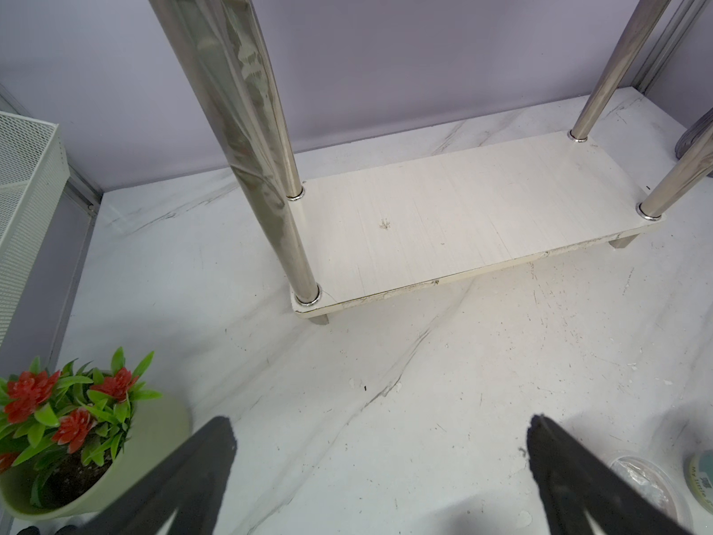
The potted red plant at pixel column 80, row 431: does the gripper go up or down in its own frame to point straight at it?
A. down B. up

A.

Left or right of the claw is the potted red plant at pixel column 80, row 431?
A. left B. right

A.

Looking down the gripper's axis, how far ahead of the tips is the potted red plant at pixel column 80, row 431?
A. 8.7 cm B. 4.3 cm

A.

